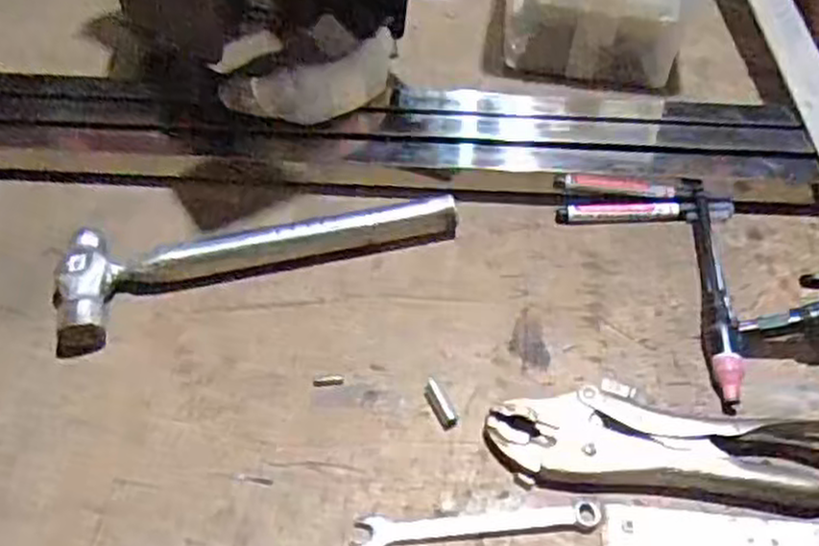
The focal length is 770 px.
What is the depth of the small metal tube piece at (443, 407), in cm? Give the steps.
Edges: (426, 381), (453, 427)
Real size ≈ 3.4 cm
Apparent size = √((453 - 426)² + (427 - 381)²) = 53 px
Distance from the camera = focal length · real size / apparent size = 770 · 3.4 / 53 = 49.4 cm
